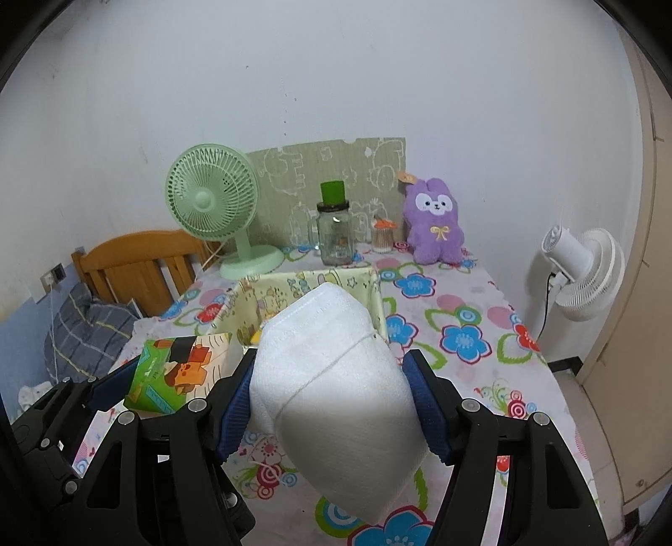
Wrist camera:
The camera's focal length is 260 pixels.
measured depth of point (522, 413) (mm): 220
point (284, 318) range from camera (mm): 108
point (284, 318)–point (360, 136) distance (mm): 604
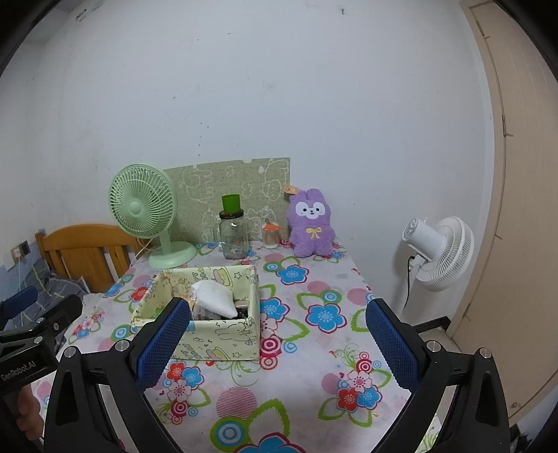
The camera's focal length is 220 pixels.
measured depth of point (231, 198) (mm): 579
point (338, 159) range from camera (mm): 669
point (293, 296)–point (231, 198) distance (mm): 311
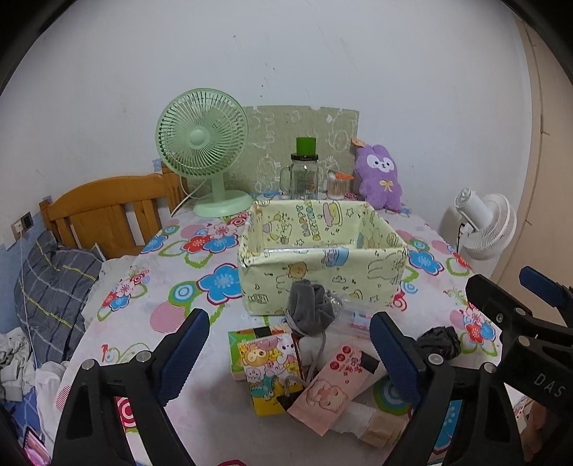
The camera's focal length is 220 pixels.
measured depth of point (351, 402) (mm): 165
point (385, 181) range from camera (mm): 561
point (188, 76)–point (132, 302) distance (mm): 651
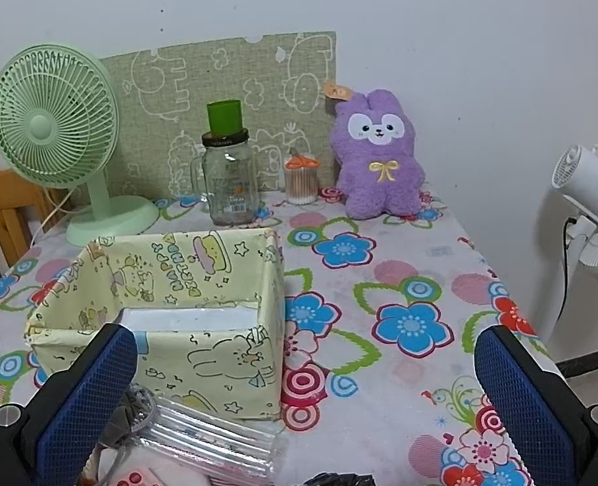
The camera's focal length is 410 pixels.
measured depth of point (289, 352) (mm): 374
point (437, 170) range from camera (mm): 737
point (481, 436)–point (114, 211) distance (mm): 633
